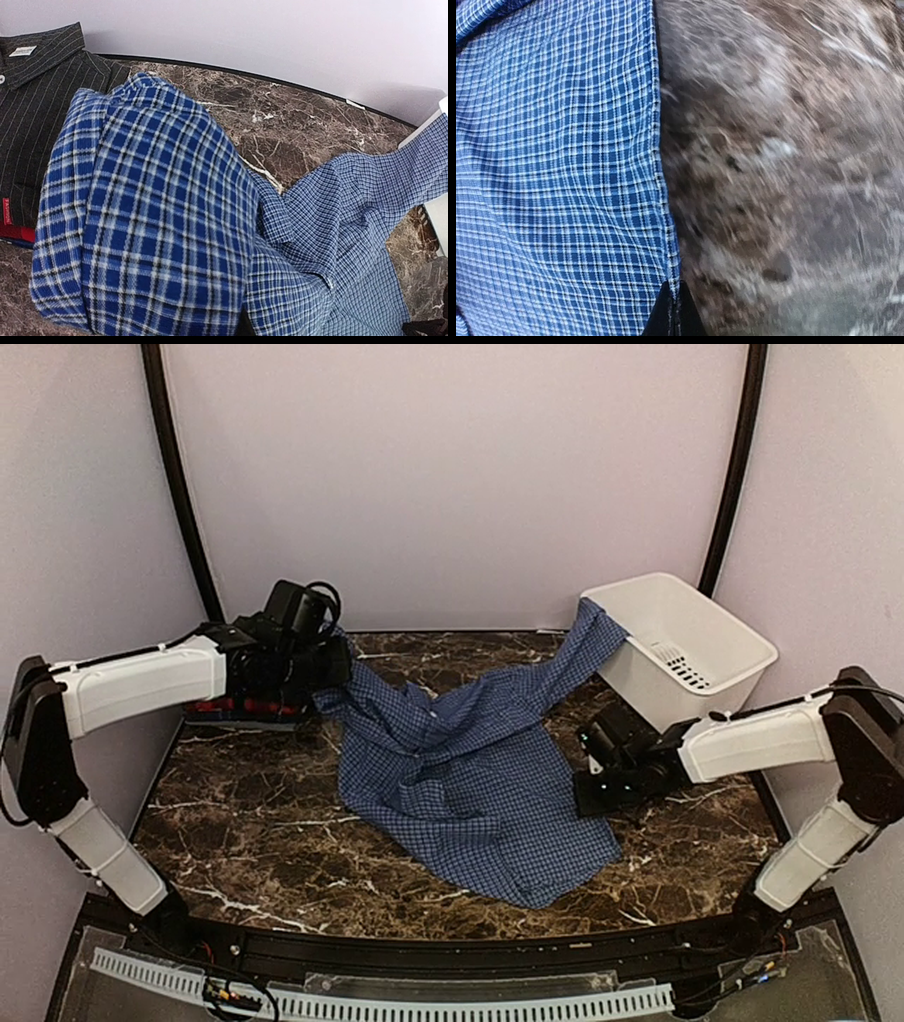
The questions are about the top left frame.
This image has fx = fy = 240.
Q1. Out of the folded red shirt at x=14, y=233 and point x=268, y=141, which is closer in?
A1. The folded red shirt at x=14, y=233.

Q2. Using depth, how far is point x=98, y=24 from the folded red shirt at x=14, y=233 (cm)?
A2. Approx. 34.7 cm.

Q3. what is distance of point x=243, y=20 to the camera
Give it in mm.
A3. Approx. 342 mm.

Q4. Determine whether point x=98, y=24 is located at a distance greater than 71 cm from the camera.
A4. No.

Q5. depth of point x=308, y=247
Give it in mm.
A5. Approx. 221 mm.

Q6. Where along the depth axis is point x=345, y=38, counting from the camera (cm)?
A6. Approx. 35.5 cm.

